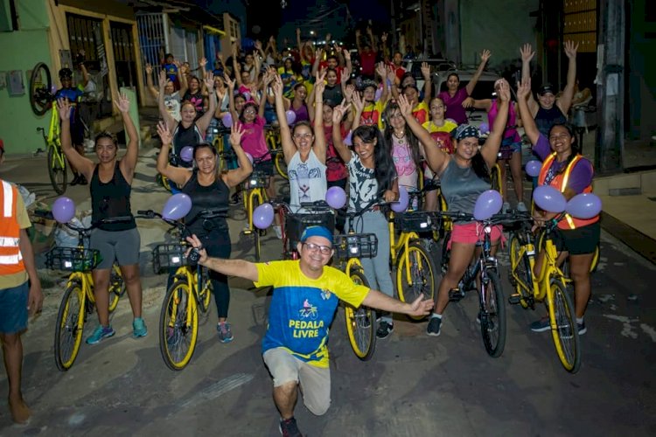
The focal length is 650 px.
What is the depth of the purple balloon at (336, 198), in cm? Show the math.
Endpoints: (336, 186), (336, 209)
Real size: about 21.2 cm
Apparent size = 209 - 186 = 23 px
Depth = focal length * real size / apparent size = 650 * 21.2 / 23 = 599.1 cm
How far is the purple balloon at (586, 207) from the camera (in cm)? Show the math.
Endpoints: (566, 206), (601, 206)
Real size: about 29.5 cm
Apparent size = 601 - 566 = 35 px
Depth = focal length * real size / apparent size = 650 * 29.5 / 35 = 547.9 cm
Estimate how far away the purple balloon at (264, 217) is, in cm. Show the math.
Endpoints: (263, 203), (263, 229)
Real size: about 23.5 cm
Apparent size = 229 - 203 = 26 px
Depth = focal length * real size / apparent size = 650 * 23.5 / 26 = 587.5 cm
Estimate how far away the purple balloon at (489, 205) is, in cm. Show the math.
Endpoints: (487, 190), (487, 219)
Real size: about 24.8 cm
Apparent size = 219 - 190 = 29 px
Depth = focal length * real size / apparent size = 650 * 24.8 / 29 = 555.9 cm
